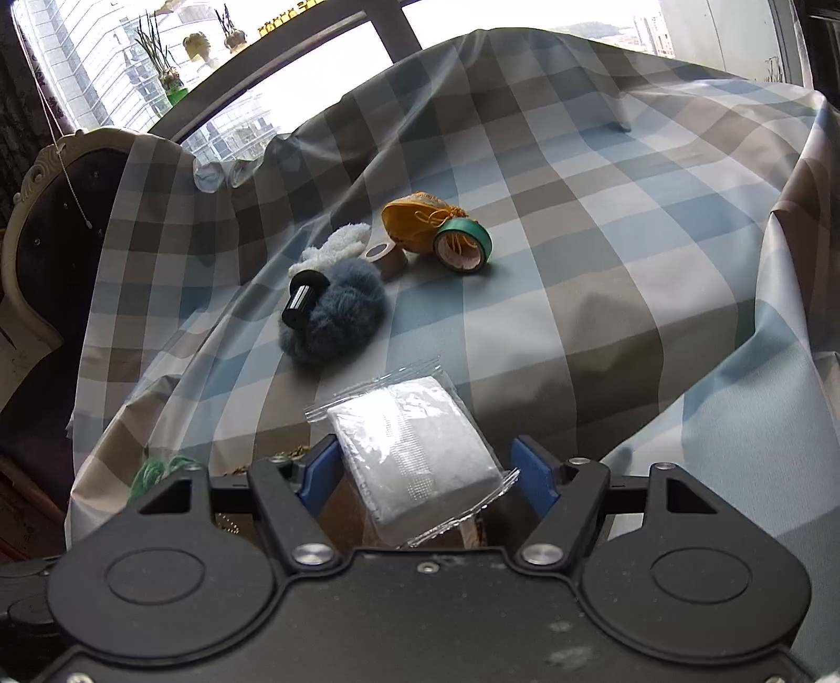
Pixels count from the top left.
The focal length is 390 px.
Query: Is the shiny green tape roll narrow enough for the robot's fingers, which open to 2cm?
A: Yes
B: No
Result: B
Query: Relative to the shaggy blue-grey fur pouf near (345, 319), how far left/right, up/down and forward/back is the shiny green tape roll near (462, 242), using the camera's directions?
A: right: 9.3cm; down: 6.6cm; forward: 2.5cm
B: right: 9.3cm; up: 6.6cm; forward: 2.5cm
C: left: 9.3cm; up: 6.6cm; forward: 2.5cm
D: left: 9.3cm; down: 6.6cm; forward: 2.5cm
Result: B
